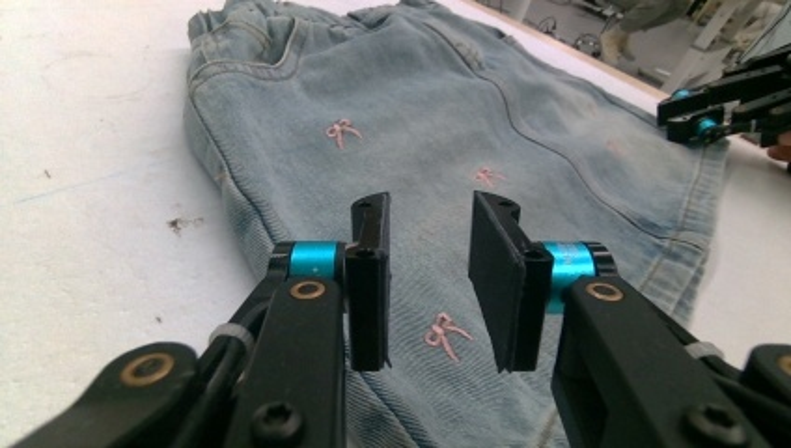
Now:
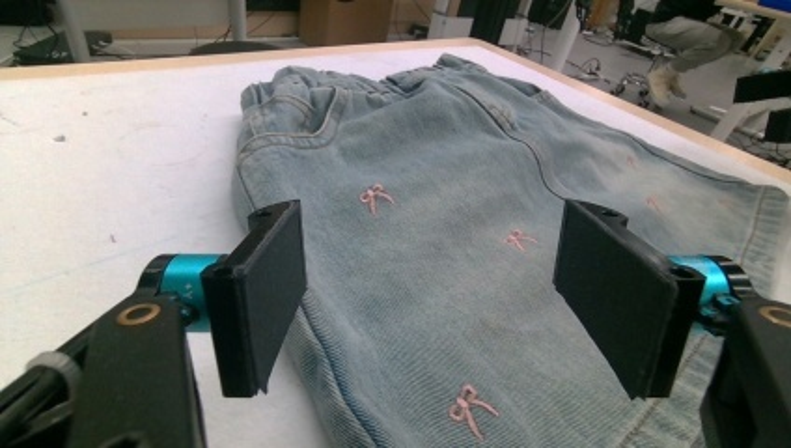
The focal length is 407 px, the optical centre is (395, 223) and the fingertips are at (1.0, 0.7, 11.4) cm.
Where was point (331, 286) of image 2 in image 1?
[299, 220]
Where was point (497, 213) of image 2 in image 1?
[465, 151]
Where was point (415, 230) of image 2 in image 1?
[384, 165]
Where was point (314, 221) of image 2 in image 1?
[278, 155]
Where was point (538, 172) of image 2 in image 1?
[505, 112]
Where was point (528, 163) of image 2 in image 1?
[496, 102]
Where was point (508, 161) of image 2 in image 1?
[476, 100]
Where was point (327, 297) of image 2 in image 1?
[296, 230]
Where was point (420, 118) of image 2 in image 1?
[386, 53]
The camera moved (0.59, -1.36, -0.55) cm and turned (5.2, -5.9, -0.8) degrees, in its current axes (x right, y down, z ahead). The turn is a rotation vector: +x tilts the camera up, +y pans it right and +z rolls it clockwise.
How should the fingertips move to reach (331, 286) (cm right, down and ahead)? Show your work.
Same point in image 1: (299, 220)
Lens distortion: small
Without the rotation = (299, 220) rotated by (-5.2, 5.9, 0.8) degrees = (342, 256)
Disparity in y = 256 - 286 = -30 px
Pixels from centre = 256 - 223 = 33 px
Depth = (focal length * move down - pixels from centre * move ahead) / disparity = (407 * (-1.36) - 33 * (-0.55)) / (-30) = (-553.52 - (-18.15)) / (-30) = -535.37 / (-30) = 17.8 cm
Right of the camera = (x - centre x) * depth / focal length = (331 - 395) * 17.8 / 407 = -2.8 cm
Down from the camera = (y - centre y) * depth / focal length = (286 - 223) * 17.8 / 407 = 2.8 cm
Offset = (right, down, depth) - fingertips = (-2.8, 2.8, 17.8) - (1.0, 0.7, 11.4) = (-3.8, 2.1, 6.4) cm
Between the fingers? no
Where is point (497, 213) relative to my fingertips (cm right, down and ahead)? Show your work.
Same point in image 1: (465, 151)
Lens distortion: small
Without the rotation = (465, 151) rotated by (-5.2, 5.9, 0.8) degrees = (509, 189)
Disparity in y = 189 - 213 = -24 px
Pixels from centre = 189 - 223 = -34 px
Depth = (focal length * move down - pixels from centre * move ahead) / disparity = (407 * (-1.36) - (-34) * (-0.55)) / (-24) = (-553.52 - 18.7) / (-24) = -572.22 / (-24) = 23.8 cm
Right of the camera = (x - centre x) * depth / focal length = (497 - 395) * 23.8 / 407 = 6.0 cm
Down from the camera = (y - centre y) * depth / focal length = (213 - 223) * 23.8 / 407 = -0.6 cm
Offset = (right, down, depth) - fingertips = (6.0, -0.6, 23.8) - (1.0, 0.7, 11.4) = (5.0, -1.3, 12.4) cm
Between the fingers? no
